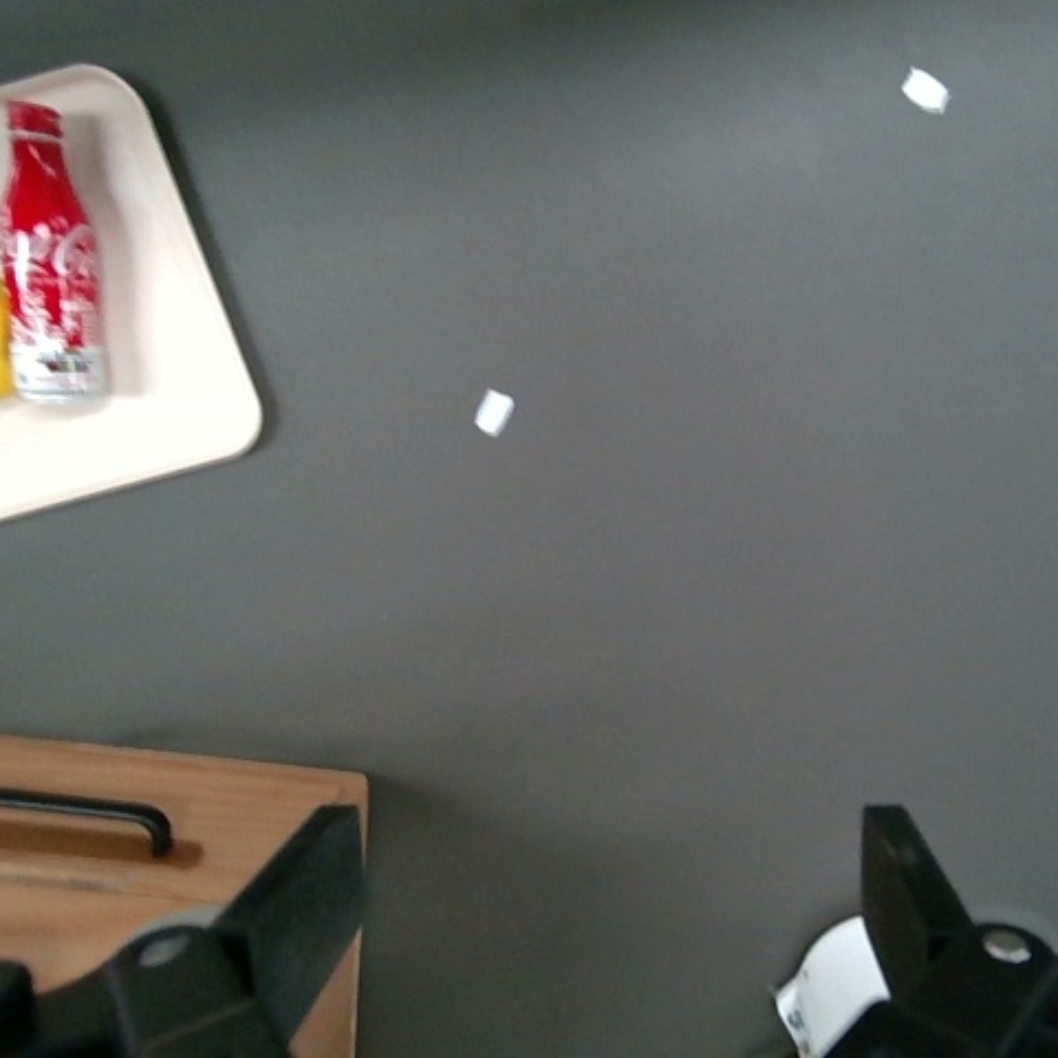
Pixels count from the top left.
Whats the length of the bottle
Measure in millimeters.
Roughly 189 mm
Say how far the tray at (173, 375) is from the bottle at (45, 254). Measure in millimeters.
Roughly 104 mm
